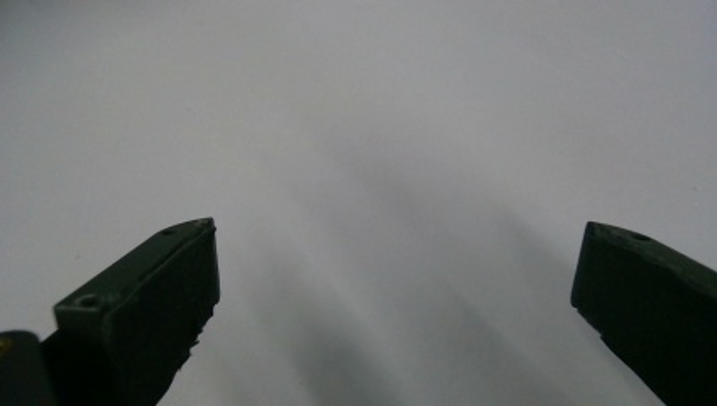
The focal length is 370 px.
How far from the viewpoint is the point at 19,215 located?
0.500 feet

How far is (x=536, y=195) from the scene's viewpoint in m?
0.146

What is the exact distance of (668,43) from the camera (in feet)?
0.632

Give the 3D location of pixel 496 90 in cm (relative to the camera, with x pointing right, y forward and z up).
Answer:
(6.7, 17.9, 5.5)

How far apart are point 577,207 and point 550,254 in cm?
2.5

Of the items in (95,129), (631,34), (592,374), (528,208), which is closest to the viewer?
(592,374)

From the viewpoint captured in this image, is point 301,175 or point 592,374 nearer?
point 592,374

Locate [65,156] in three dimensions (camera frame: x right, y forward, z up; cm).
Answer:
(-13.6, 16.9, 2.1)

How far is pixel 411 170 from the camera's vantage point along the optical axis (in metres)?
0.156

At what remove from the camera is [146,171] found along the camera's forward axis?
16.2 cm

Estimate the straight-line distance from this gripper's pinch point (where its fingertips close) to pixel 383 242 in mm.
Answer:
27

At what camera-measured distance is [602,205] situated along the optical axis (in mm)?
142

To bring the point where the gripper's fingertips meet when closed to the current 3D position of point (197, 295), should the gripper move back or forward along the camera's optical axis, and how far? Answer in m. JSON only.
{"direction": "back", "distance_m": 0.034}

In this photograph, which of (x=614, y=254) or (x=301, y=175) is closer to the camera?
(x=614, y=254)

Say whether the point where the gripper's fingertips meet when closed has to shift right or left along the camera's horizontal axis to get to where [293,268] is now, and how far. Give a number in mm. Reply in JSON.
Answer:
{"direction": "left", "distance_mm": 33}

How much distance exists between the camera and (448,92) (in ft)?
0.591

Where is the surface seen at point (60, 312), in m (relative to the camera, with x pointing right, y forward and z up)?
(-0.044, 0.054, -0.016)

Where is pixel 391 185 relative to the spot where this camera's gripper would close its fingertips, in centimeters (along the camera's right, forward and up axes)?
(0.5, 4.0, 1.4)

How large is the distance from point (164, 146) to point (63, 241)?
0.182 ft

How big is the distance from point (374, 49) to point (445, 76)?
43 mm

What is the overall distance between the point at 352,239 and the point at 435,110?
0.253 feet

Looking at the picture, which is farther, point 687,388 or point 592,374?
point 592,374

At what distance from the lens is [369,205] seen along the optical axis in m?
0.147

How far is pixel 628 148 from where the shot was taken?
0.157 m

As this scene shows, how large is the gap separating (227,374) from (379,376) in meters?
0.048

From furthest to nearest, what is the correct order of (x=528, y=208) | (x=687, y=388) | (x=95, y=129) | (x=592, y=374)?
(x=95, y=129), (x=528, y=208), (x=592, y=374), (x=687, y=388)
